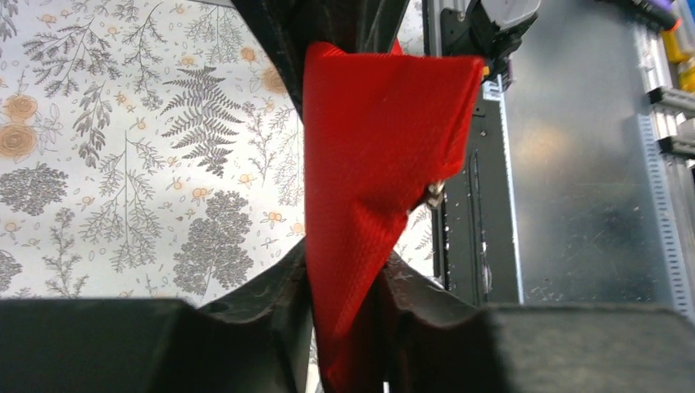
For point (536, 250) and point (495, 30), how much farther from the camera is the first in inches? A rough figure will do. 4 inches
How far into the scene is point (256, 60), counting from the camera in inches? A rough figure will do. 20 inches
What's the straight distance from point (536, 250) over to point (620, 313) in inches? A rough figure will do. 24 inches
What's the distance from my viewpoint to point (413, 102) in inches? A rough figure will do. 3 inches
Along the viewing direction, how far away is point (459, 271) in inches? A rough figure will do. 20 inches
